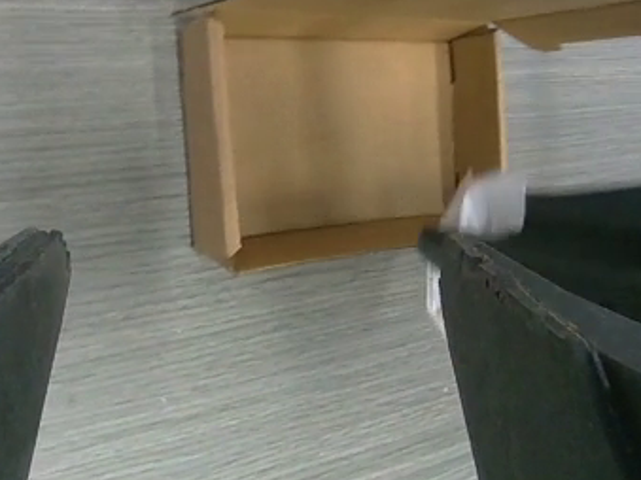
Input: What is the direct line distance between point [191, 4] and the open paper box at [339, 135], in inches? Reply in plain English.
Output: The segment joining point [191, 4] and the open paper box at [339, 135] has a length of 3.1 in.
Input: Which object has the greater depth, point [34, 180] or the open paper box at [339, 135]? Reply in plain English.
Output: Of point [34, 180] and the open paper box at [339, 135], the one sitting further away is the open paper box at [339, 135].
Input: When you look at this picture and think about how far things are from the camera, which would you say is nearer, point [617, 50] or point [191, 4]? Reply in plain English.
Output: Of point [617, 50] and point [191, 4], the camera is closer to point [191, 4].
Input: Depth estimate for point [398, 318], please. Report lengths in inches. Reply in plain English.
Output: The picture puts point [398, 318] at a depth of 12.8 in.
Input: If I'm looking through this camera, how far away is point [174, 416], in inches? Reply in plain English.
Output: From where the picture was taken, point [174, 416] is about 10.8 in away.
